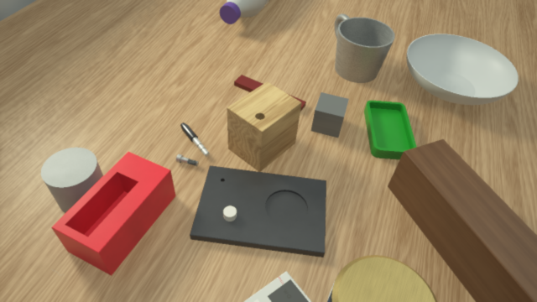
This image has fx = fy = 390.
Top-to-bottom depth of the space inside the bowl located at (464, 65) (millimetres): 38
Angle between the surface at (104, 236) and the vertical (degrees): 89
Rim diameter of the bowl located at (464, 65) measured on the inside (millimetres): 142
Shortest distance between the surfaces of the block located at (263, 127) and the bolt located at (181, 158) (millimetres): 39
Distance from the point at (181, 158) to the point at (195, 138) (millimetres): 31
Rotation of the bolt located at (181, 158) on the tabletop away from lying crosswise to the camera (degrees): 18
